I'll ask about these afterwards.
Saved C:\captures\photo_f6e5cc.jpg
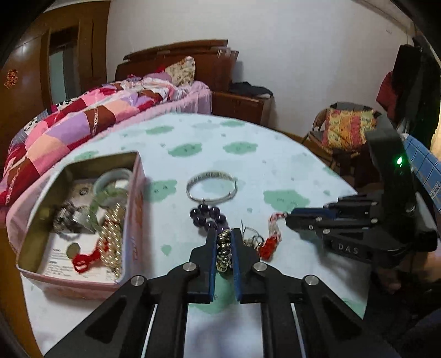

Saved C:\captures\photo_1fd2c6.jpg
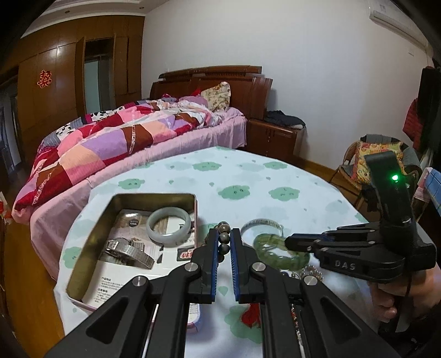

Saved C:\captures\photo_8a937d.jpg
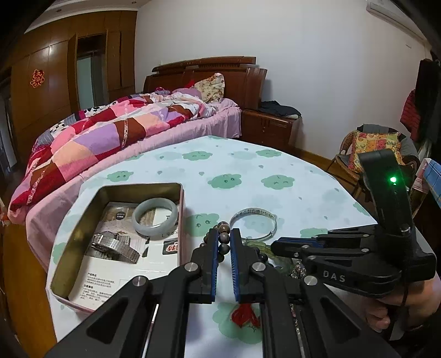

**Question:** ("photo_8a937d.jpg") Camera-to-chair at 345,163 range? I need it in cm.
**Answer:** 86.8

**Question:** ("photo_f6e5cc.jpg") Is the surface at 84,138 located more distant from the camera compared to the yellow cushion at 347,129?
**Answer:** nope

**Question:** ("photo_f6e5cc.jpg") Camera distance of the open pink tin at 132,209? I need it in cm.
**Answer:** 15.5

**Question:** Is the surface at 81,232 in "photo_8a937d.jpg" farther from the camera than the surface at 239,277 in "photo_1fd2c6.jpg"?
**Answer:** yep

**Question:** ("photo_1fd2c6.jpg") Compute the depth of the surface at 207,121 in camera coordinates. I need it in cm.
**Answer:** 131.2

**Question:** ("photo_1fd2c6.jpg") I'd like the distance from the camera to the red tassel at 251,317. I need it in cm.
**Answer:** 14.9

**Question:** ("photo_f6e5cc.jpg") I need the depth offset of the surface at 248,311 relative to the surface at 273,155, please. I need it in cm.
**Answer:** -19.6

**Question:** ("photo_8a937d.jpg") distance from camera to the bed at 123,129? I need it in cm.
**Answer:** 80.1

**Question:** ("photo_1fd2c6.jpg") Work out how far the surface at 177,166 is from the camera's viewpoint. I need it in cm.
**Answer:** 41.9

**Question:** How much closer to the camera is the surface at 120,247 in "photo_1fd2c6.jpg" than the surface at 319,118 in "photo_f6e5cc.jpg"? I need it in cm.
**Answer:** 83.3

